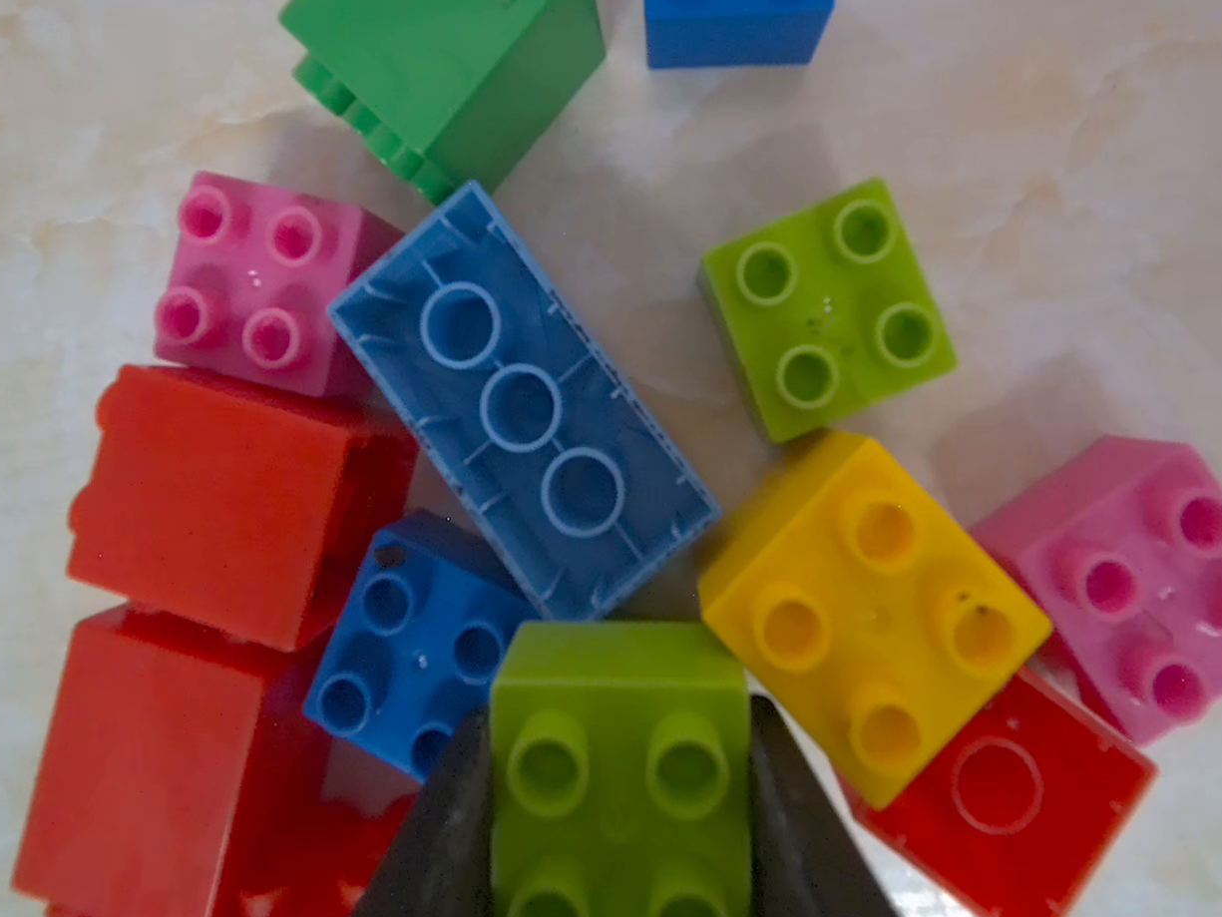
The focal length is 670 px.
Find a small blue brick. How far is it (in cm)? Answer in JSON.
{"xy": [563, 468], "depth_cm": 10.8}
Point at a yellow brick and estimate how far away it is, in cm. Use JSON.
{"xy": [862, 605], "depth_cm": 8.6}
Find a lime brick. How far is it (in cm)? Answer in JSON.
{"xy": [822, 301], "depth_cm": 10.7}
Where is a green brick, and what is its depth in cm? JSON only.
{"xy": [443, 19], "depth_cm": 10.2}
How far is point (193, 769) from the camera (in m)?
0.102
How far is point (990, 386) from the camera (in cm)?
12.3
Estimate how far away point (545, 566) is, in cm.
10.8
